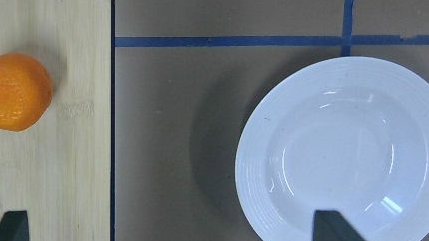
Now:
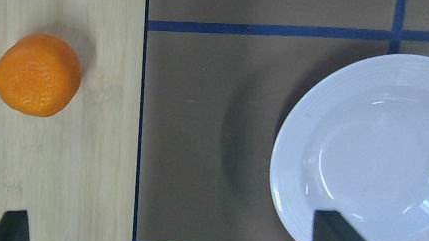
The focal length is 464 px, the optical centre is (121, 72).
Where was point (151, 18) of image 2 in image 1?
[117, 35]
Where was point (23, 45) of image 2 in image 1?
out of view
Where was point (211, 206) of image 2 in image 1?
[185, 213]
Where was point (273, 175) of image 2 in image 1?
[239, 180]
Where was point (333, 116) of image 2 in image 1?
[293, 119]
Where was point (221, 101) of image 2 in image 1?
[188, 111]
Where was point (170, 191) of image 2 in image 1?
[145, 200]
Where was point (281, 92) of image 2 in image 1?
[244, 99]
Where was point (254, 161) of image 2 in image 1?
[223, 167]
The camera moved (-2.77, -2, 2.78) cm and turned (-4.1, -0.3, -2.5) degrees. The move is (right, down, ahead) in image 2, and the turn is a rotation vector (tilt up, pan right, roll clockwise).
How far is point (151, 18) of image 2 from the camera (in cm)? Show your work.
Match in image 1: (117, 35)
Lens distortion: small
Corrected for the turn = (117, 35) rotated by (4.1, 0.3, 2.5) degrees = (122, 1)
Shift in x = 122 - 151 = -29 px
Pixels from centre = 122 - 121 = 1 px
Depth = (focal length · move right - pixels from centre · move ahead) / shift = (464 · (-2.77) - 1 · 2.78) / (-29) = (-1285.28 - 2.78) / (-29) = -1288.06 / (-29) = 44.4 cm
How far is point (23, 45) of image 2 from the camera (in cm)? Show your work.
Match in image 1: out of view, so can't triangulate
Estimated depth ≈ 39.2 cm
